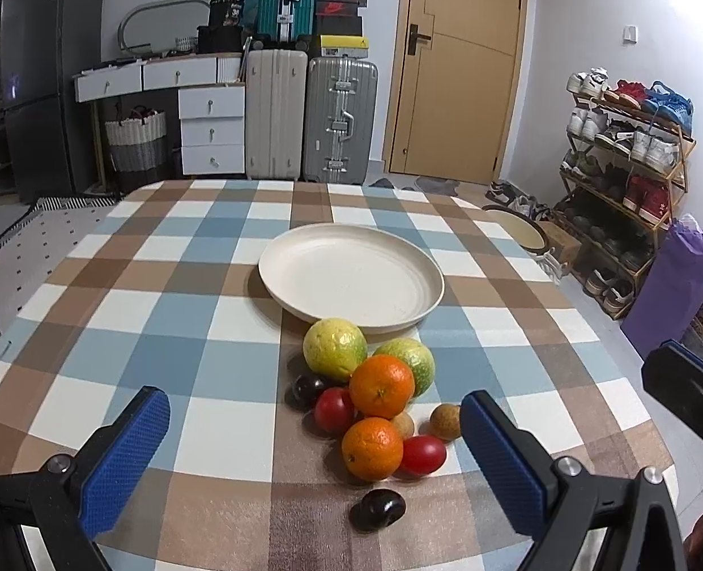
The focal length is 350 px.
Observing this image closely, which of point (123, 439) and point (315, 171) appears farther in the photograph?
point (315, 171)

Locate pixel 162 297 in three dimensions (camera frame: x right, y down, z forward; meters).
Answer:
(-0.196, 0.012, 0.326)

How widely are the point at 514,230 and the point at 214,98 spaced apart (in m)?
1.484

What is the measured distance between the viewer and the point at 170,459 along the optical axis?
190 millimetres

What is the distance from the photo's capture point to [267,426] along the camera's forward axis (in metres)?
0.230

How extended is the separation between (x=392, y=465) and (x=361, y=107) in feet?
5.714

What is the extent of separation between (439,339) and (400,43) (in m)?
2.242

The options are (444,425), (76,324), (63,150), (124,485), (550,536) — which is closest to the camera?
(550,536)

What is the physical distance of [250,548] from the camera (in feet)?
0.504

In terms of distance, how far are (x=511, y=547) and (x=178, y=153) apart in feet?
6.814

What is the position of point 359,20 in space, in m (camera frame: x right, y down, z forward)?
(0.089, -1.406, 1.467)

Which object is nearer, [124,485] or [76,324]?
[124,485]

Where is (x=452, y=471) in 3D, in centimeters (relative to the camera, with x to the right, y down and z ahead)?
(7.5, 13.1, 21.7)

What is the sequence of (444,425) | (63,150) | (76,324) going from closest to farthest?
(444,425) < (76,324) < (63,150)

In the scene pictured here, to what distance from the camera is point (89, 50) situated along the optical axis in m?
1.299

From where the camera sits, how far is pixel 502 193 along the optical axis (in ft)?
7.158

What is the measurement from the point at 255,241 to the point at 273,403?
0.837ft

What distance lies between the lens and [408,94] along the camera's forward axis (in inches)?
82.09

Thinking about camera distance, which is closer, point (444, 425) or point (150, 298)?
point (444, 425)

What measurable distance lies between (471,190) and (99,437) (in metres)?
2.602

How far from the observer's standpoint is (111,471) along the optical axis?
6.2 centimetres

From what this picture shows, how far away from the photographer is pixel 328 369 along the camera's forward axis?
24.8 centimetres

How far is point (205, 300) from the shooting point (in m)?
0.333
